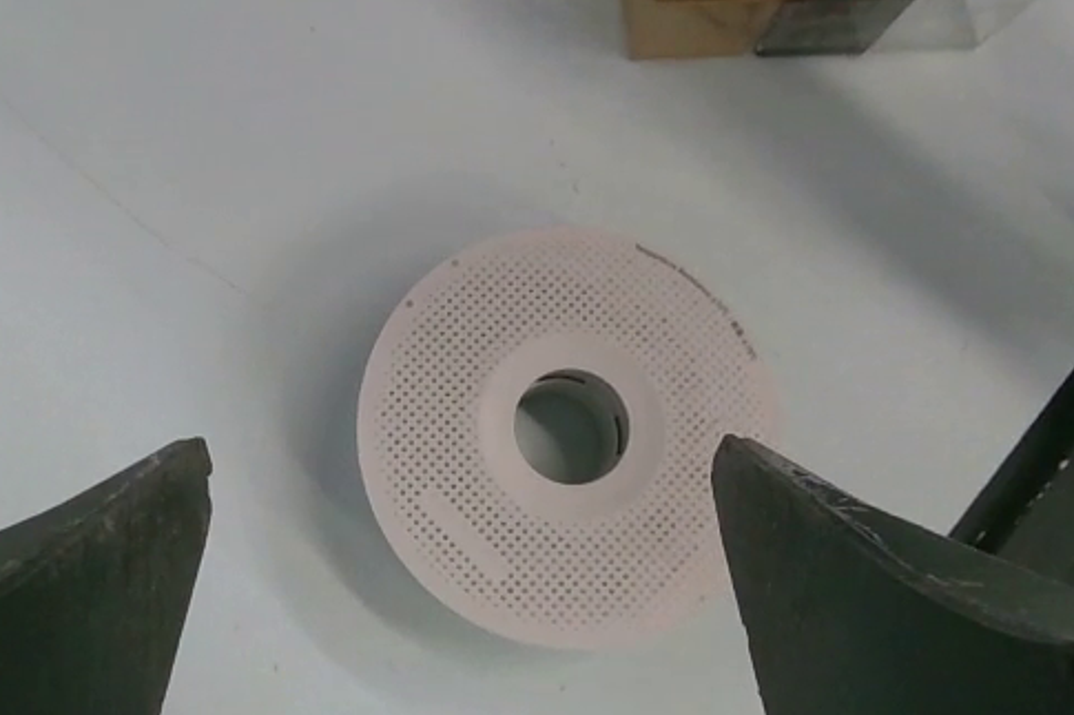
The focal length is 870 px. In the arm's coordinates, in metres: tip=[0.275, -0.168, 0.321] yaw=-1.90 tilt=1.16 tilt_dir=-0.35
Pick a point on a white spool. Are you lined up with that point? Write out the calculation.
White spool: pixel (548, 563)
Spot straight below the gripper: (433, 547)
Error right in the image ≈ 0.051 m
Error up in the image ≈ -0.007 m
Image right, in the arm's axes = (cos(yaw), sin(yaw)) = (cos(-1.90), sin(-1.90)) = (-0.323, -0.946)
Image up, in the arm's axes = (-sin(yaw), cos(yaw)) = (0.946, -0.323)
Move = error right * image right + error up * image up = 0.051 * (-0.323, -0.946) + (-0.007) * (0.946, -0.323) = (-0.023, -0.046) m
New position = tip + move = (0.275, -0.168) + (-0.023, -0.046) = (0.252, -0.214) m
Length of the move = sqrt((-0.023)^2 + (-0.046)^2) = 0.051 m
Lined up (within 0.02 m)? 0.051 >= 0.02, so no
